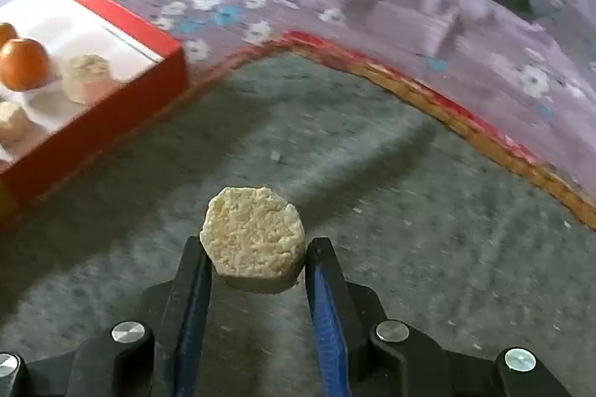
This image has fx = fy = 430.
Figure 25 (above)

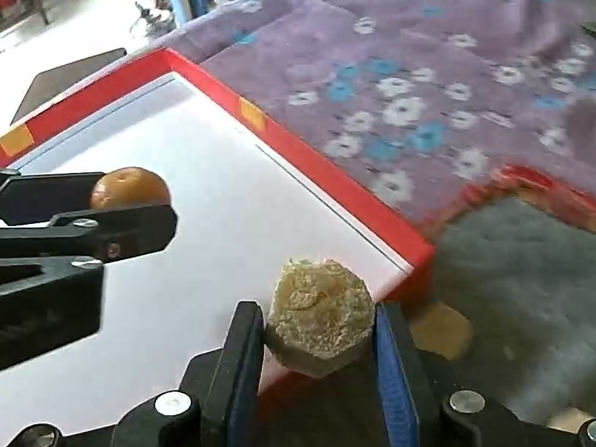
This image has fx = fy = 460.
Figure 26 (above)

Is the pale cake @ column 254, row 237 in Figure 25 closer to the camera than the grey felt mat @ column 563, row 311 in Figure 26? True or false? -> true
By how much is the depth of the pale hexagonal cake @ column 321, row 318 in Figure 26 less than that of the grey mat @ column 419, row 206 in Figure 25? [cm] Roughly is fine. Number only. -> 9
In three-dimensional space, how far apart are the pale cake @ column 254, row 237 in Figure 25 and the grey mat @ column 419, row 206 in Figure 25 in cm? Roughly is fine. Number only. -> 13
